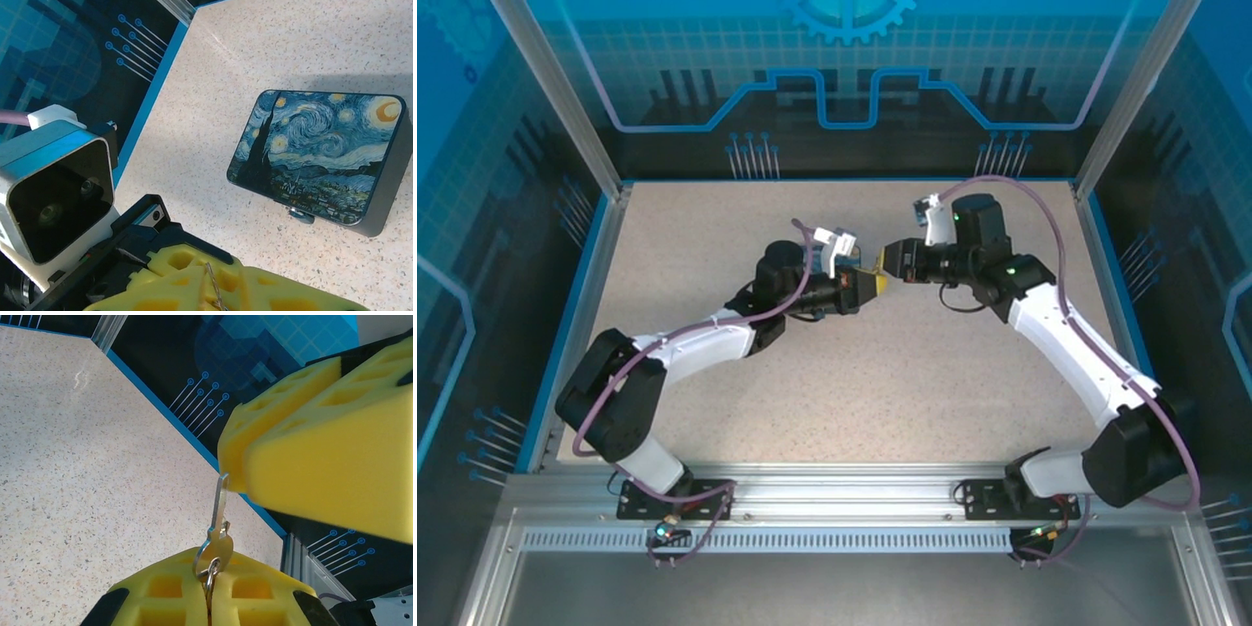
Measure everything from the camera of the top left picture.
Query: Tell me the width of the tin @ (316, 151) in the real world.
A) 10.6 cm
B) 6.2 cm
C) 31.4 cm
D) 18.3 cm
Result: D
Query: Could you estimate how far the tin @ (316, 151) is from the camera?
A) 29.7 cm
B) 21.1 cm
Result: A
